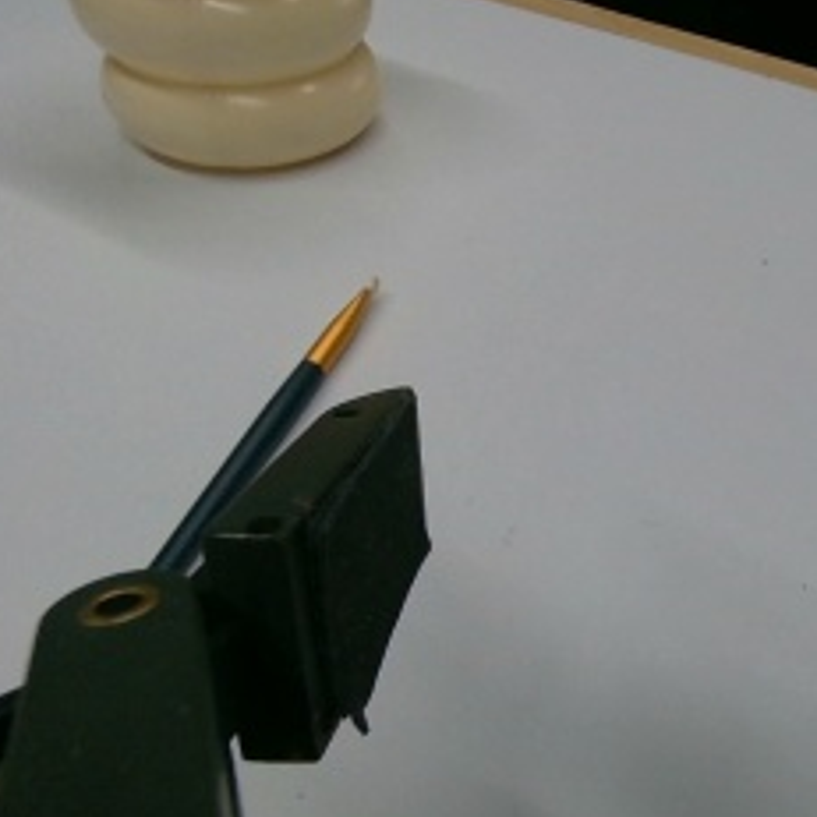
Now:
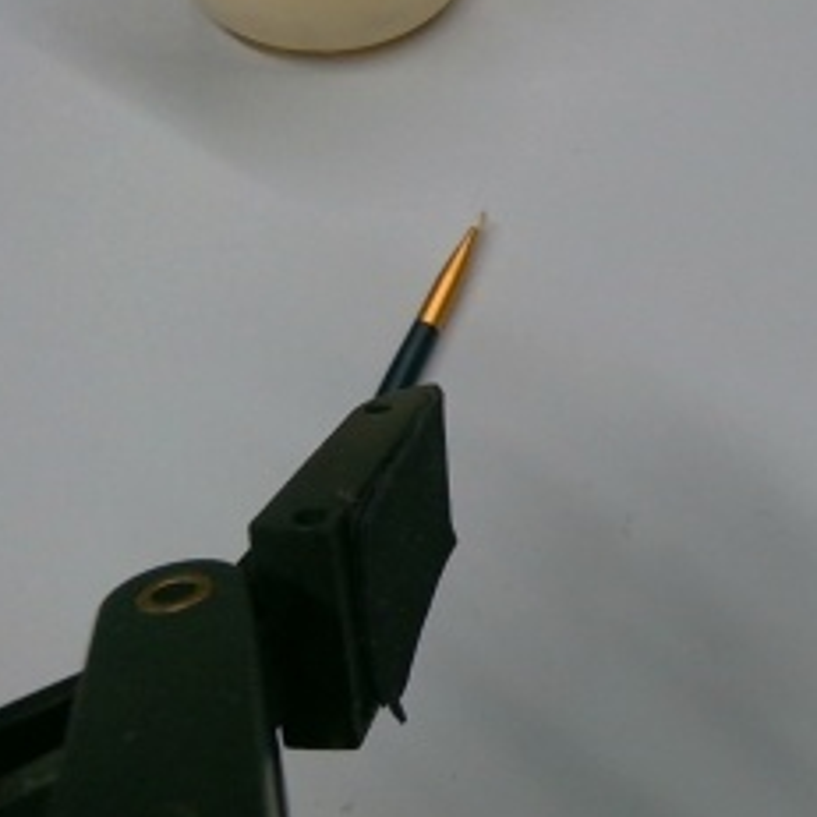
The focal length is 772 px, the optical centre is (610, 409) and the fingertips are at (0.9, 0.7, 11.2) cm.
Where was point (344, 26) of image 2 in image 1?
[260, 141]
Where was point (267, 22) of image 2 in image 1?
[186, 138]
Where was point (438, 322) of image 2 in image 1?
[325, 364]
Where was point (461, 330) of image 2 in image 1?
[347, 375]
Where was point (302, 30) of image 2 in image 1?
[221, 147]
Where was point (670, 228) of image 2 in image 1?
[557, 295]
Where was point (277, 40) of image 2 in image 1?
[196, 157]
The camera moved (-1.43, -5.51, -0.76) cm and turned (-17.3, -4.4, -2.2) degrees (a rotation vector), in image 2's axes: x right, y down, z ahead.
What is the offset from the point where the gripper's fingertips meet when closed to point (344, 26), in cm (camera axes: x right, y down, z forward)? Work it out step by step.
Same point in image 1: (260, 141)
Lens distortion: small
With the camera's turn undone = (260, 141) rotated by (17.3, 4.4, 2.2) degrees = (293, -160)
Shift in y = -160 − 26 = -186 px
Pixels from centre = -160 − 409 = -569 px
Depth = (focal length × move down − pixels from centre × move ahead) / shift = (772 × (-5.51) − (-569) × (-0.76)) / (-186) = (-4253.72 − 432.44) / (-186) = -4686.16 / (-186) = 25.2 cm
Right of the camera = (x − centre x) × depth / focal length = (344 − 610) × 25.2 / 772 = -8.7 cm
Down from the camera = (y − centre y) × depth / focal length = (26 − 409) × 25.2 / 772 = -12.5 cm
From the fingertips = (right, down, depth) − fingertips = (-8.7, -12.5, 25.2) − (0.9, 0.7, 11.2) = (-9.6, -13.2, 14.0) cm
Between the fingers? no
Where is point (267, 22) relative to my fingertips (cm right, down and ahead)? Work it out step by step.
Same point in image 1: (186, 138)
Lens distortion: small
With the camera's turn undone = (186, 138) rotated by (17.3, 4.4, 2.2) degrees = (212, -164)
Shift in y = -164 − 22 = -186 px
Pixels from centre = -164 − 409 = -573 px
Depth = (focal length × move down − pixels from centre × move ahead) / shift = (772 × (-5.51) − (-573) × (-0.76)) / (-186) = (-4253.72 − 435.48) / (-186) = -4689.2 / (-186) = 25.2 cm
Right of the camera ≈ -11.3 cm
Down from the camera ≈ -12.8 cm
From the fingertips = (right, down, depth) − fingertips = (-11.3, -12.8, 25.2) − (0.9, 0.7, 11.2) = (-12.2, -13.5, 14.0) cm
Between the fingers? no
